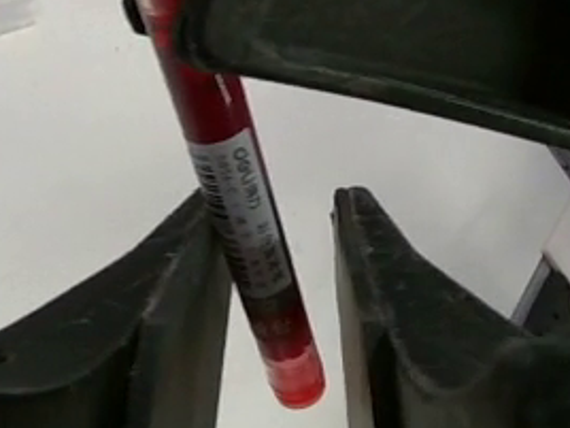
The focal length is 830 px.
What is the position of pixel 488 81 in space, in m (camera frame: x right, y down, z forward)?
(0.031, -0.020, 0.125)

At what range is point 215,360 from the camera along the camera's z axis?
0.449ft

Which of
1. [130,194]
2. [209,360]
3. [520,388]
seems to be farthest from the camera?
[130,194]

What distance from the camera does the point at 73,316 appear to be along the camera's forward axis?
0.294ft

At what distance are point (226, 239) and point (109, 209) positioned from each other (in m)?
0.284

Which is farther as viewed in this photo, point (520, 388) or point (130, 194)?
point (130, 194)

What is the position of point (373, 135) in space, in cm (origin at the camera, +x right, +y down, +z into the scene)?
(6.1, -5.5, 57.3)

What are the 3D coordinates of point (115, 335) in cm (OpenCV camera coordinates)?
(-1.6, 1.1, 8.3)

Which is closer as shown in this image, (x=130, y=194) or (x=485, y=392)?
(x=485, y=392)

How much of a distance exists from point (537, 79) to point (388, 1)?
0.034m

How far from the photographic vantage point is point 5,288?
347 millimetres

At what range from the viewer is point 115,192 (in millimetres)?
403

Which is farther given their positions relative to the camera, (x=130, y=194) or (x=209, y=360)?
(x=130, y=194)

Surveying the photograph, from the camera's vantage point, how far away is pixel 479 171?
656mm

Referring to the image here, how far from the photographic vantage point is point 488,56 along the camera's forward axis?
12.3cm

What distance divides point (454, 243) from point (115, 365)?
531 millimetres

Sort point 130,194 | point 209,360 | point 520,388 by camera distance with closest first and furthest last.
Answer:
point 520,388
point 209,360
point 130,194

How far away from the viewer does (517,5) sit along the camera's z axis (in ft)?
0.401

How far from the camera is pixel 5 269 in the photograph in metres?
0.350

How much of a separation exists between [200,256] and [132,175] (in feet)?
1.006

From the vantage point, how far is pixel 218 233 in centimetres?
12.4

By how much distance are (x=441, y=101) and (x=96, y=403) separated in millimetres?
70

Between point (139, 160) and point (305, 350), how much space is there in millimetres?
299
